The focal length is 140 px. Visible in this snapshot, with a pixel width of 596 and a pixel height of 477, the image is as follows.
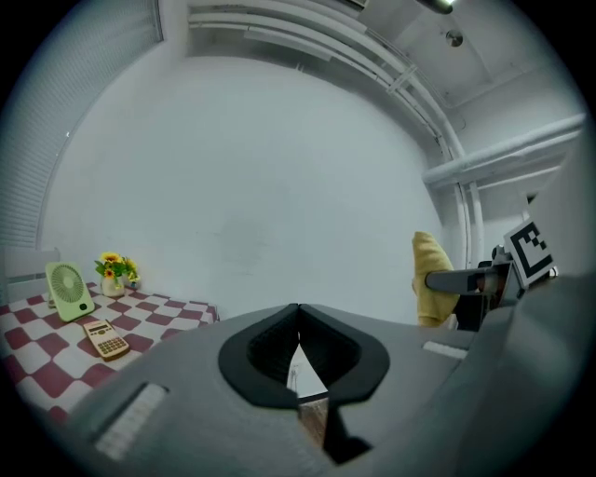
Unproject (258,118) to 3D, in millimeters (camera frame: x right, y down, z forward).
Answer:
(-230, -690, 666)

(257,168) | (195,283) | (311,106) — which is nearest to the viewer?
(195,283)

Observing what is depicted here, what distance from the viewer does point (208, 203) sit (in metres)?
0.555

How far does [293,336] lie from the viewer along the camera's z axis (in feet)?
0.313

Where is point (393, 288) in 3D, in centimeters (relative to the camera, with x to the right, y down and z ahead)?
(71.6, 39.1, 89.9)

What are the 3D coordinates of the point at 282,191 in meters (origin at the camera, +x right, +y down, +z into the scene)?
(-0.075, -0.223, 0.675)

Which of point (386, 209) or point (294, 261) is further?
point (386, 209)

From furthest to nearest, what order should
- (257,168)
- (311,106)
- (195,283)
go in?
(311,106) > (257,168) > (195,283)

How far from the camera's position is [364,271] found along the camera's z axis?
80.8cm

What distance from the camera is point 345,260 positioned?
765 mm

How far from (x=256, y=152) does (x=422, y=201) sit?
1.615 m

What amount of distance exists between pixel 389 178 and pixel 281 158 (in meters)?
0.900

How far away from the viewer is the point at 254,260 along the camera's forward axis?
603mm

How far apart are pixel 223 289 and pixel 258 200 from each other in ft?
1.402

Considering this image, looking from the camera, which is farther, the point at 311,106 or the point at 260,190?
the point at 311,106

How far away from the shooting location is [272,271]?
2.049 feet

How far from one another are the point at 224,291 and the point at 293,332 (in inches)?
22.60

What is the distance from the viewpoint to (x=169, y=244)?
48.3 centimetres

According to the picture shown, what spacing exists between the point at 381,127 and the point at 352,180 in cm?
91.8

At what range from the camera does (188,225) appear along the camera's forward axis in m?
0.519

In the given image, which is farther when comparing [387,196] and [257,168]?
[387,196]

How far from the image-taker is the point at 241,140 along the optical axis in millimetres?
626

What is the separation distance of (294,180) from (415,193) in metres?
1.287
